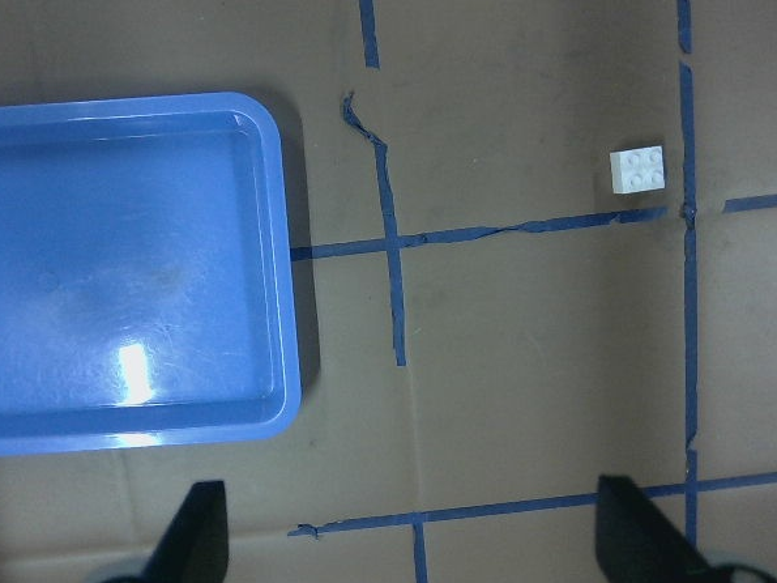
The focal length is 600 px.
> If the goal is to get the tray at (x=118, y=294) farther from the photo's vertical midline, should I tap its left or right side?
Right.
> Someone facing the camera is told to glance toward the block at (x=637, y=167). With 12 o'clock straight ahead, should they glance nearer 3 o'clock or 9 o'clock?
9 o'clock.
